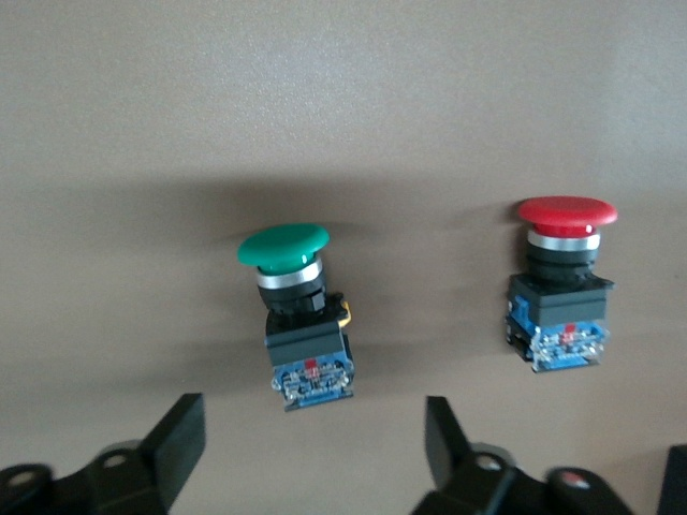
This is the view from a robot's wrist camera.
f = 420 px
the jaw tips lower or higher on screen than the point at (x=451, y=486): higher
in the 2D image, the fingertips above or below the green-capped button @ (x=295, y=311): below
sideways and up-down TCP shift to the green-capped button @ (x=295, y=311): left: 1.1 centimeters / up: 3.5 centimeters
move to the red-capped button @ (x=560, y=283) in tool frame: right: 10.8 centimeters / up: 4.6 centimeters / forward: 2.8 centimeters
